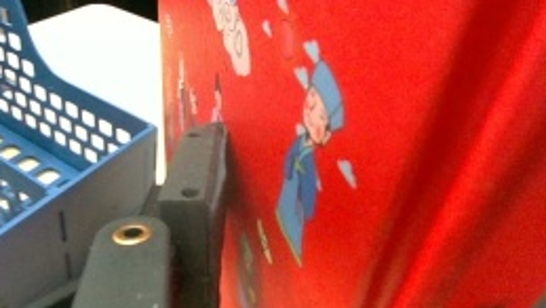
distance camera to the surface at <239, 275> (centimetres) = 10.9
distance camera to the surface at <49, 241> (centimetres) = 25.1
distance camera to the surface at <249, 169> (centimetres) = 9.1
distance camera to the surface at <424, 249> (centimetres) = 4.8
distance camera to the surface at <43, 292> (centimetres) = 26.5
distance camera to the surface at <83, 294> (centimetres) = 6.2
